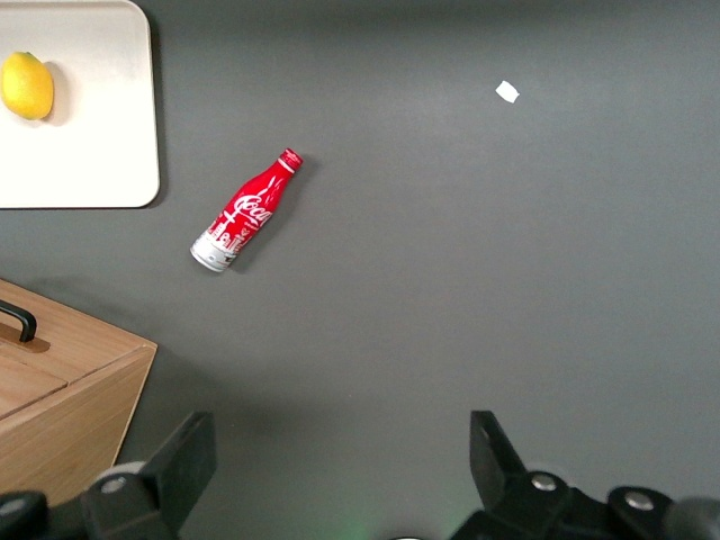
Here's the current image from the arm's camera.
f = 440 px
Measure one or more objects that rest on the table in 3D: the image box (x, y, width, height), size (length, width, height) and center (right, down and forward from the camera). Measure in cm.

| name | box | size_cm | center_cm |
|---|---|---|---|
| red coca-cola bottle | [190, 148, 113, 124] | [18.2, 5.0, 5.3] | [-14.0, -7.8, 57.1] |

